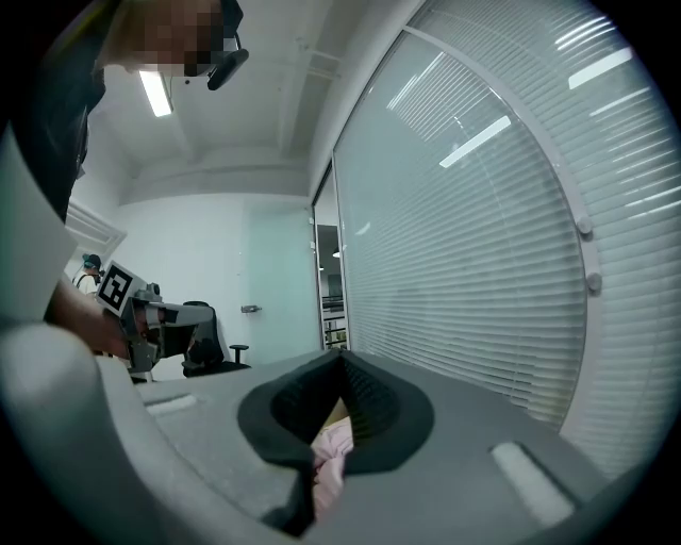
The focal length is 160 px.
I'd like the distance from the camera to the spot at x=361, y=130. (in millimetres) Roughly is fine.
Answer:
876mm.
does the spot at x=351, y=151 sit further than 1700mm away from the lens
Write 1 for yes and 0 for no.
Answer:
0
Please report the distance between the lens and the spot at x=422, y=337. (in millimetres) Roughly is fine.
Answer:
549mm or so.
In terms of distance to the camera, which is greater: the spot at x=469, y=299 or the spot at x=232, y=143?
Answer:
I think the spot at x=232, y=143.
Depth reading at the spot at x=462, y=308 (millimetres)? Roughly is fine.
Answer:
It's about 412mm away.
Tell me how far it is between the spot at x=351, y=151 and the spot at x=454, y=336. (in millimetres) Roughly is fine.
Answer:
Best guess: 1271mm.
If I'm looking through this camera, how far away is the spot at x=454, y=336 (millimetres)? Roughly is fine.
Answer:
Somewhere near 428mm.
